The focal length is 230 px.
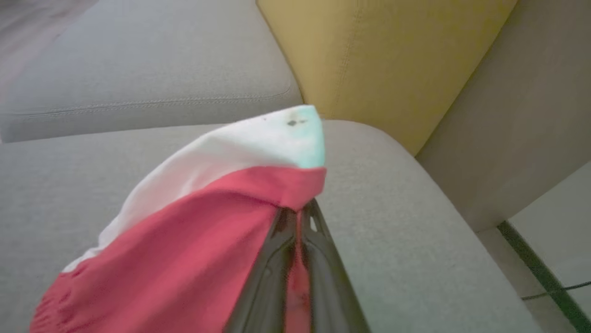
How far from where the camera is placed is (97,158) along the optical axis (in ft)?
0.794

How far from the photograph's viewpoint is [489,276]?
0.207 meters

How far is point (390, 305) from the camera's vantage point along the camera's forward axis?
17.4cm

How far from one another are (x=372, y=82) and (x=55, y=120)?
0.541 metres

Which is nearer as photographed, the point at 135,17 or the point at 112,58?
the point at 112,58

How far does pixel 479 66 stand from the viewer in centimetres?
43.9

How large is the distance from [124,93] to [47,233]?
0.994 feet

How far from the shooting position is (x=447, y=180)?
1.873ft

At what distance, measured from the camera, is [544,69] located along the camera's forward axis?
0.351 meters

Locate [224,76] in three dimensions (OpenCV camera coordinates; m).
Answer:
(-0.138, -0.210, 0.435)

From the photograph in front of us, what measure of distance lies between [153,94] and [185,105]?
5.6 cm

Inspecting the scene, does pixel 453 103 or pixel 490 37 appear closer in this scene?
pixel 490 37

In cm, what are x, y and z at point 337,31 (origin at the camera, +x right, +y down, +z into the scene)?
(7.1, -25.9, 37.8)

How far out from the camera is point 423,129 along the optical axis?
522 mm

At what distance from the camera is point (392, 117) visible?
0.465 meters

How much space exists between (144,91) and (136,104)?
2.8cm

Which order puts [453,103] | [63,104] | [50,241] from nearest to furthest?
[50,241]
[63,104]
[453,103]

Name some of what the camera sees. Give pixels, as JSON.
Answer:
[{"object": "red garment", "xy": [185, 241]}]
